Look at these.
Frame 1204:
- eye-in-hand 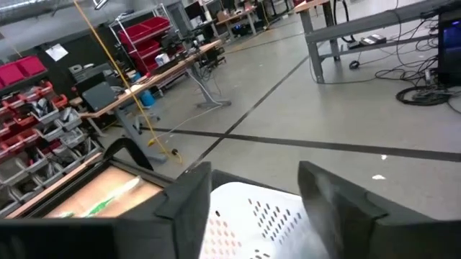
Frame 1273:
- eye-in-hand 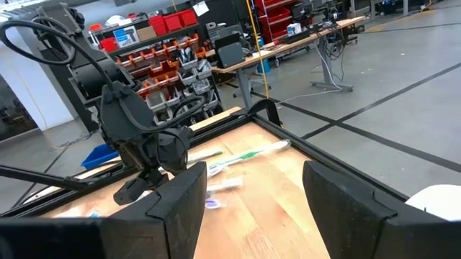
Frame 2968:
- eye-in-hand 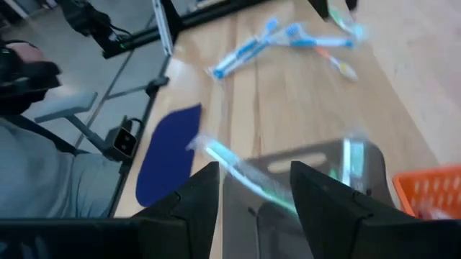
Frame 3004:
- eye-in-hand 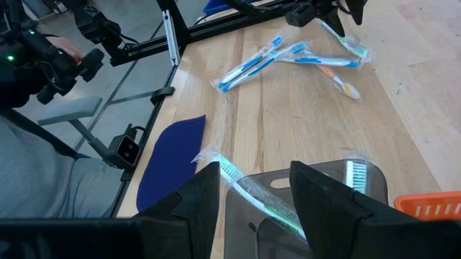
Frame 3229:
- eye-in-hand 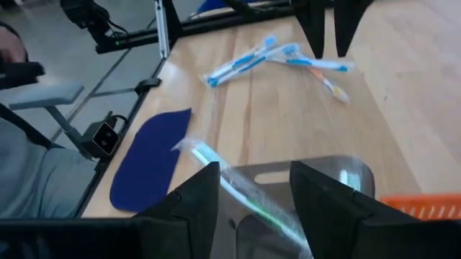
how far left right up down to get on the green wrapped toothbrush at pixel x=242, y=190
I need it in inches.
left by 0.0 inches, then down by 2.6 inches
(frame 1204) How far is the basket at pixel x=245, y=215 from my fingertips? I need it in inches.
6.4 inches
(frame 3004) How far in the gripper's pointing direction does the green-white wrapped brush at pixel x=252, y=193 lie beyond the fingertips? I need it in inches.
3.5 inches
